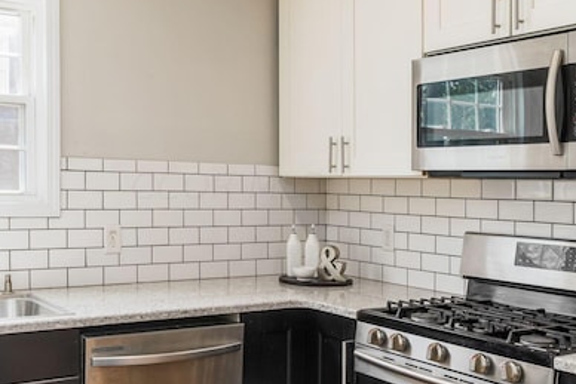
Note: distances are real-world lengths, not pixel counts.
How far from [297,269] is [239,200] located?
0.46m

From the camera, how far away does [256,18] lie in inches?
140

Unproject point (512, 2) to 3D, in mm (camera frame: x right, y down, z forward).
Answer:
(741, -630, 2511)

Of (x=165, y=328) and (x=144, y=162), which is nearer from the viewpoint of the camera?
(x=165, y=328)

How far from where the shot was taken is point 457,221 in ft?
10.3

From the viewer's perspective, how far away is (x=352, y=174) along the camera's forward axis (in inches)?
125

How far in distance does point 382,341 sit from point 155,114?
143 cm

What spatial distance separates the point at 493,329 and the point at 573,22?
3.19ft

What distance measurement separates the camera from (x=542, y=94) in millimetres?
2383

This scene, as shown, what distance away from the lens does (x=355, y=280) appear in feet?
11.6

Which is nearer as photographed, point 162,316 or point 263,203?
point 162,316

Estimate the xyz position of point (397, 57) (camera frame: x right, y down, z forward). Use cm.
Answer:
(43, -53, 294)

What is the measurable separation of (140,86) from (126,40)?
21cm

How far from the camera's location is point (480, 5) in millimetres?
2620

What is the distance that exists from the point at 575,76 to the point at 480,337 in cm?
83

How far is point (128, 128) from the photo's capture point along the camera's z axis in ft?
10.4

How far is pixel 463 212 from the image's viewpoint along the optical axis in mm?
3110

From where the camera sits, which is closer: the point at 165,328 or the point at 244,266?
the point at 165,328

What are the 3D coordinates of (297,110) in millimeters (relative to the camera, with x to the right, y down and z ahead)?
(43, -382, 3462)

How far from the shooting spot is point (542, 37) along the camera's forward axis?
2402mm

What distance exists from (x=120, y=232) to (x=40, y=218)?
36cm
